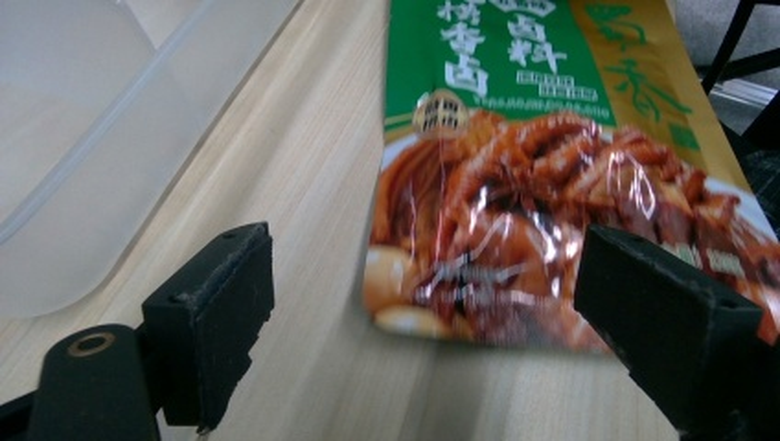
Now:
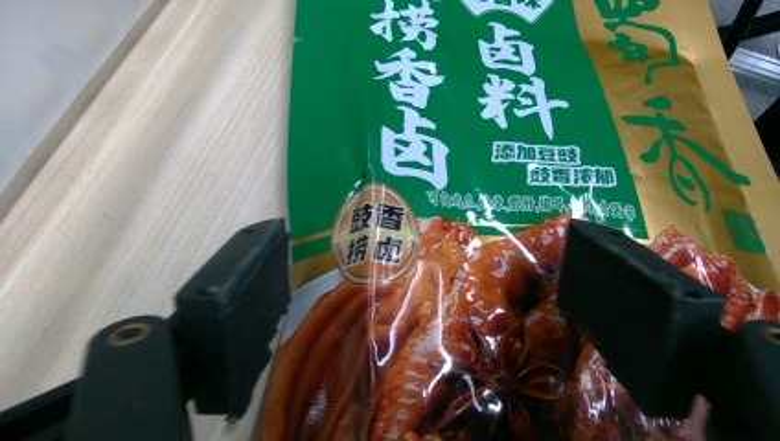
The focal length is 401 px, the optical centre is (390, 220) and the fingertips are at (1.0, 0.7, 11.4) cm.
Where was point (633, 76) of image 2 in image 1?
[612, 47]
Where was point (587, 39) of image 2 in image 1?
[581, 26]
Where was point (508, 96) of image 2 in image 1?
[527, 50]
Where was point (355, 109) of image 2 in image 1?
[428, 53]
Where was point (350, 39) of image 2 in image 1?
[424, 18]
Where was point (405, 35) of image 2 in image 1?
[459, 17]
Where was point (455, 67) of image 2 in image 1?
[492, 34]
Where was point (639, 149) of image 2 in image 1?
[613, 84]
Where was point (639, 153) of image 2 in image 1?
[613, 85]
